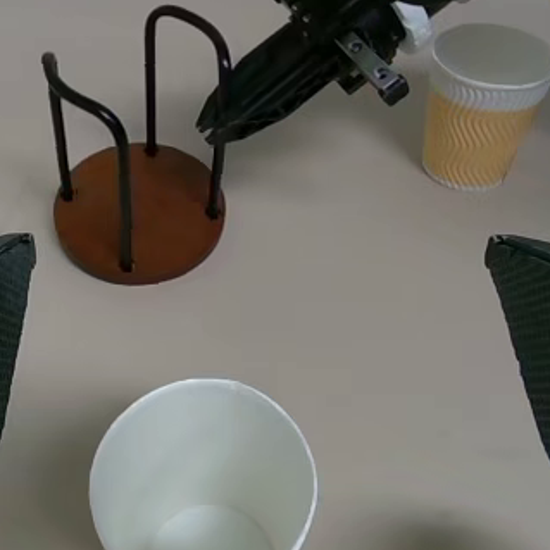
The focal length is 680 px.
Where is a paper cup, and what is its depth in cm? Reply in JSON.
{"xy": [204, 473], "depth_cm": 27.8}
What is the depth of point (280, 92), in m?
0.347
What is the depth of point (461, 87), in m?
0.380
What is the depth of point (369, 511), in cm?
28.4
